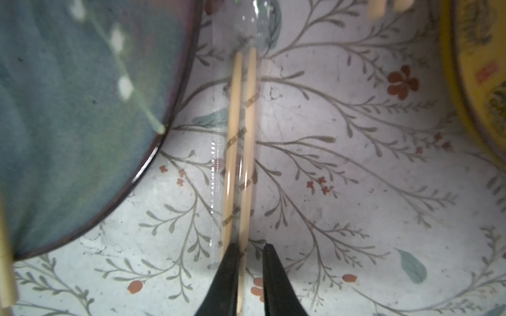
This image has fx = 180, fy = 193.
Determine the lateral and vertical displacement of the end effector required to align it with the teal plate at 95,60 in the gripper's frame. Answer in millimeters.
left: 63 and up: 88
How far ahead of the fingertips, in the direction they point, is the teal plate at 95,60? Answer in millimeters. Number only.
16
